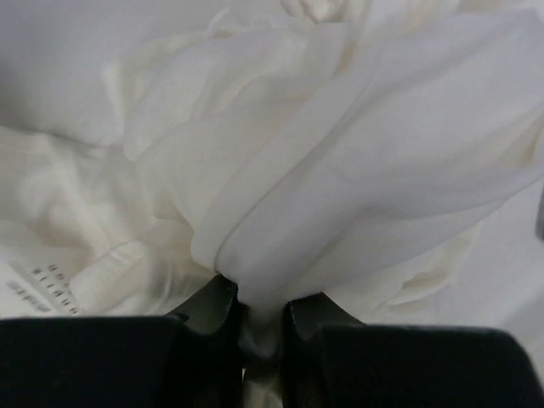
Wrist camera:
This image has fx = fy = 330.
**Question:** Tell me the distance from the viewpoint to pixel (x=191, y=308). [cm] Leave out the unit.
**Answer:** 7.8

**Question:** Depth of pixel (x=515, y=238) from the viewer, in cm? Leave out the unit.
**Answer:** 20.2

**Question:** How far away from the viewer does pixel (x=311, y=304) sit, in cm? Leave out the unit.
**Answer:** 8.4

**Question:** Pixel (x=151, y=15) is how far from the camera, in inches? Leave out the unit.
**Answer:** 7.5

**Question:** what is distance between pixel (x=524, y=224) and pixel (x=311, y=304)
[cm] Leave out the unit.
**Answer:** 18.6

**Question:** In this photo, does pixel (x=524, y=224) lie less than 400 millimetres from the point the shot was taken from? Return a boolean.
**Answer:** true

